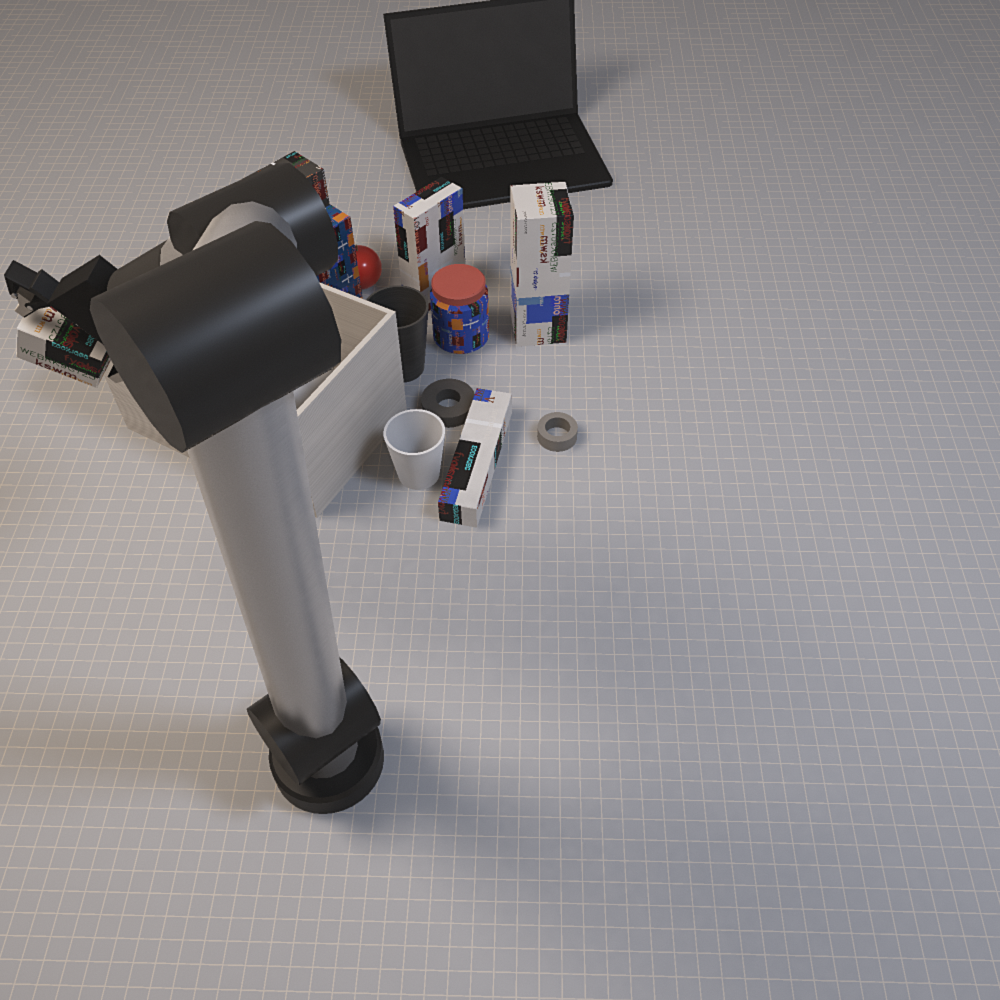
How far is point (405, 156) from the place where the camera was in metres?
1.661

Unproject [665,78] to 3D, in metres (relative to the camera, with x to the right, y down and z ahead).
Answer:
(0.299, -0.762, 1.819)

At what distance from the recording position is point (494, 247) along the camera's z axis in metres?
1.523

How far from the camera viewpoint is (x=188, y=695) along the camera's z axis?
1062 millimetres

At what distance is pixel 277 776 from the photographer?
97.0 cm

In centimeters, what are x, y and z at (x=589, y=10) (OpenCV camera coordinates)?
(17.6, -96.2, 197.8)

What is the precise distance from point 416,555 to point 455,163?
0.769m

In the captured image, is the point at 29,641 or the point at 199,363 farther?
the point at 29,641

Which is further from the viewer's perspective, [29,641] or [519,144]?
[519,144]

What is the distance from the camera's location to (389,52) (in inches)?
63.42

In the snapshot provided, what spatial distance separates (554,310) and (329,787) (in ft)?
2.271

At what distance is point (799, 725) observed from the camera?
40.78 inches

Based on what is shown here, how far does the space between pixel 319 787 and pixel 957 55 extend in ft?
5.729

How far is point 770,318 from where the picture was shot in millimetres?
1420

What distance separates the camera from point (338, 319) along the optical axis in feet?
4.056

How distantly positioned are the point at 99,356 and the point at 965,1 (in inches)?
74.55

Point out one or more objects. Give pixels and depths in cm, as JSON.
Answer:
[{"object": "jar", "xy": [459, 308], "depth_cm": 131.2}, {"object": "cup", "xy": [416, 439], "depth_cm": 123.8}]
